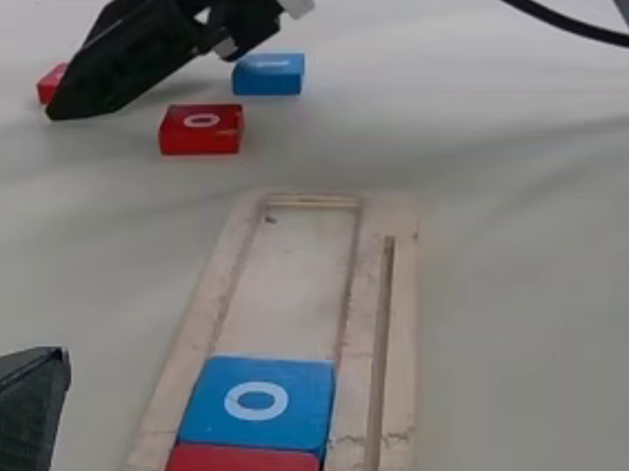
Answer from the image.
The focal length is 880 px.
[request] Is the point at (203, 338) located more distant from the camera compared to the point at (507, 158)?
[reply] nope
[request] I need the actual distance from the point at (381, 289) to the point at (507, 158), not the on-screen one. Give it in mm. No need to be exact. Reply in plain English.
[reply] That's roughly 104 mm.
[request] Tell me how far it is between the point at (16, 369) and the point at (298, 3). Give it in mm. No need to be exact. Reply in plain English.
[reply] It's about 264 mm.
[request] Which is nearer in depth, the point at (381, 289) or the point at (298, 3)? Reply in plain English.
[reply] That's the point at (381, 289).
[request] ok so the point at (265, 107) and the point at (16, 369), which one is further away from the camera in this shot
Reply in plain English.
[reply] The point at (265, 107) is more distant.
